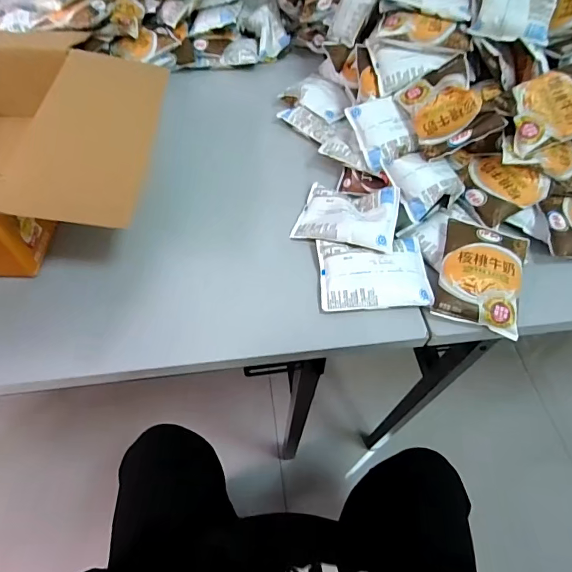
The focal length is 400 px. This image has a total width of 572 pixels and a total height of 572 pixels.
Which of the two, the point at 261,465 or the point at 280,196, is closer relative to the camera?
the point at 280,196

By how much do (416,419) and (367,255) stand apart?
86.1cm

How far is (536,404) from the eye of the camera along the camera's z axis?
3.852ft

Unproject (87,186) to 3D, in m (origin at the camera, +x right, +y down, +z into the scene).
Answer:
(-0.251, -0.126, 0.501)

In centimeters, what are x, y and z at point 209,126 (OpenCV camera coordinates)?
(-12.2, -25.2, 62.9)

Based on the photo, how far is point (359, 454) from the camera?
111.8 cm

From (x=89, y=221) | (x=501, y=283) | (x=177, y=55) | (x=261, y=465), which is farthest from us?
(x=261, y=465)

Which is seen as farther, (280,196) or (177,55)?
(177,55)

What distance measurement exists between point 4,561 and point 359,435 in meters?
0.965

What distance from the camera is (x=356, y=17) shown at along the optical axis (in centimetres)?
59.2

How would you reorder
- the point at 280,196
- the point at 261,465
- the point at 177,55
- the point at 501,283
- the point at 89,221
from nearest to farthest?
1. the point at 501,283
2. the point at 89,221
3. the point at 280,196
4. the point at 177,55
5. the point at 261,465

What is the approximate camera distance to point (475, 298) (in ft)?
1.483

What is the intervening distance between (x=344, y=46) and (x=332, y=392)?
0.875m

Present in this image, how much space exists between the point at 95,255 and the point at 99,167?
0.369 ft

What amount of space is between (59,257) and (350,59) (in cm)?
50.3

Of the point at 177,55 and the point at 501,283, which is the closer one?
the point at 501,283

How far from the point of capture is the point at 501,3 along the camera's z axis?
50.3 cm

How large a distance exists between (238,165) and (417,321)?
0.342 metres

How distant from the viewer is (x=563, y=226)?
50.4cm

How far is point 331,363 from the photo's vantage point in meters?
1.175

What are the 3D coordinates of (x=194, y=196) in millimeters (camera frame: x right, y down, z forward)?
(-128, -125, 553)

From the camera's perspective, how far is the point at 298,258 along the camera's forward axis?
509 millimetres

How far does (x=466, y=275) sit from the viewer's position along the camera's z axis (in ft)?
1.521
